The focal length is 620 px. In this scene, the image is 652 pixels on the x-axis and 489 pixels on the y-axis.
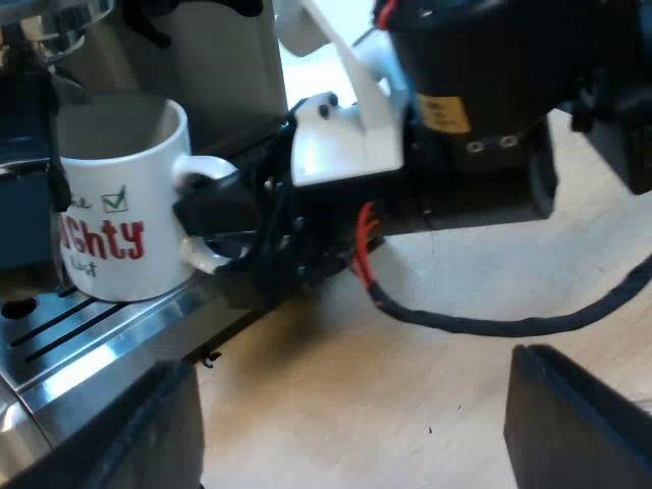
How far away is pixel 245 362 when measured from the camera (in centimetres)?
39.9

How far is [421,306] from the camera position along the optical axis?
1.452 ft

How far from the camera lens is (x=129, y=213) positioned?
1.044 ft

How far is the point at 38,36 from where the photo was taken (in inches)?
9.94

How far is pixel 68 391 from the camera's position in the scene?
31.7cm

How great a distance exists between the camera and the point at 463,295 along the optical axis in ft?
1.485

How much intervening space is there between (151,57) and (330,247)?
206 millimetres

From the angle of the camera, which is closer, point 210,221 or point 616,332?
point 210,221

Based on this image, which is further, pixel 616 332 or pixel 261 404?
pixel 616 332

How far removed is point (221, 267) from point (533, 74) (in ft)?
0.443

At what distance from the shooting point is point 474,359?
1.341 feet

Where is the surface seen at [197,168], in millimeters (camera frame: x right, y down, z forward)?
(-71, -48, 322)

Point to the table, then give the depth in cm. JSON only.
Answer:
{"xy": [458, 377], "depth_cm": 39.7}

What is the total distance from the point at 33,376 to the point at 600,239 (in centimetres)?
42.3

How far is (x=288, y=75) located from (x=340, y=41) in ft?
1.642

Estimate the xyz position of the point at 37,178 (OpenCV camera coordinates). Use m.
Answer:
(-0.100, -0.027, 0.210)

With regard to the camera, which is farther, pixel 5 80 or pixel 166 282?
pixel 166 282

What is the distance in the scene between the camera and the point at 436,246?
0.494 metres
